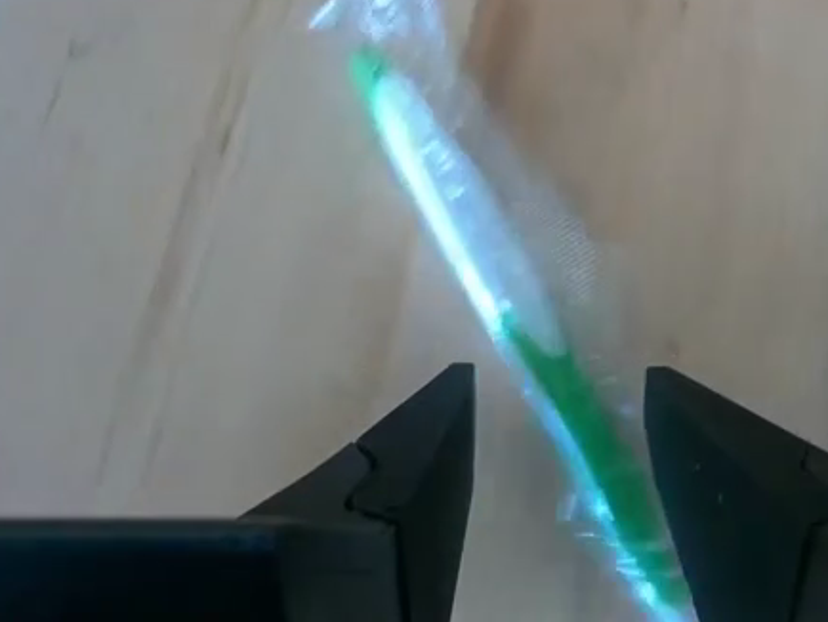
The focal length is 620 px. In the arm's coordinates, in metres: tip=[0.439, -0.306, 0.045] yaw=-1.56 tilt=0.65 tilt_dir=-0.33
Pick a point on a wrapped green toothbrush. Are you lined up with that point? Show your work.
Wrapped green toothbrush: pixel (493, 313)
Going straight down, the gripper lands at: (555, 397)
Offset right in the picture ≈ -0.012 m
Offset up in the picture ≈ 0.014 m
Picture right, in the arm's axes = (cos(yaw), sin(yaw)) = (cos(-1.56), sin(-1.56)) = (0.011, -1.000)
Picture up, in the arm's axes = (-sin(yaw), cos(yaw)) = (1.000, 0.011)
Move = offset right × picture right + offset up × picture up = -0.012 × (0.011, -1.000) + 0.014 × (1.000, 0.011) = (0.014, 0.012) m
Goal = tip + move = (0.439, -0.306) + (0.014, 0.012) = (0.453, -0.294) m
Length of the move = √(0.014² + 0.012²) = 0.018 m
Lined up (within 0.02 m)? 0.018 < 0.02, so yes
